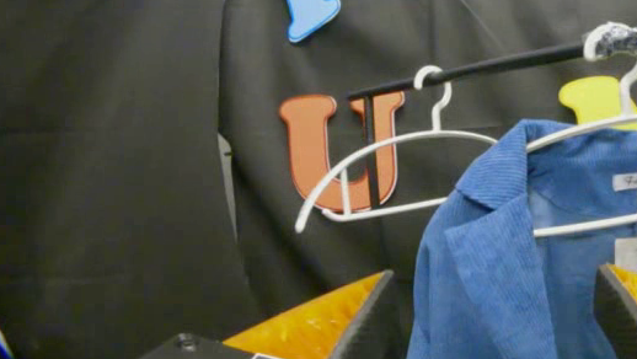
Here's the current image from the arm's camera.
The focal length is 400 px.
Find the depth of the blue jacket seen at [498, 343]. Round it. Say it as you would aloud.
Ten inches

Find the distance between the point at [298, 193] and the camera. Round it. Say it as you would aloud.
Thirty-six inches

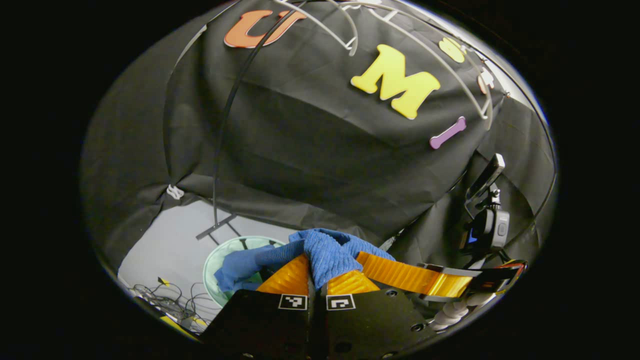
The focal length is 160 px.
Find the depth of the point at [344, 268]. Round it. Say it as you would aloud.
Four inches

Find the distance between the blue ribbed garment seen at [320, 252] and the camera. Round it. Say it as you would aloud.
Five inches

